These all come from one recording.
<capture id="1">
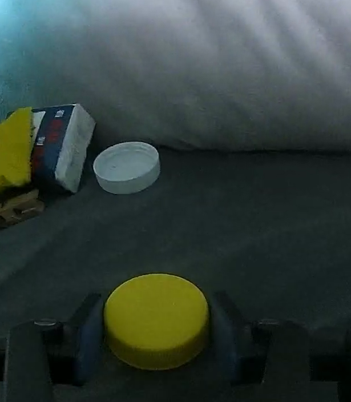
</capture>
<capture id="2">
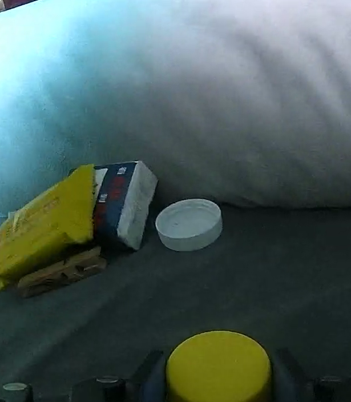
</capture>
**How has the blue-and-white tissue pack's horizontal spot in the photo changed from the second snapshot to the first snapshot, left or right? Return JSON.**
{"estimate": "left"}

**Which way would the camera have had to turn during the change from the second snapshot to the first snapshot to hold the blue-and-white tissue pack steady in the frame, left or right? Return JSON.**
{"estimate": "left"}

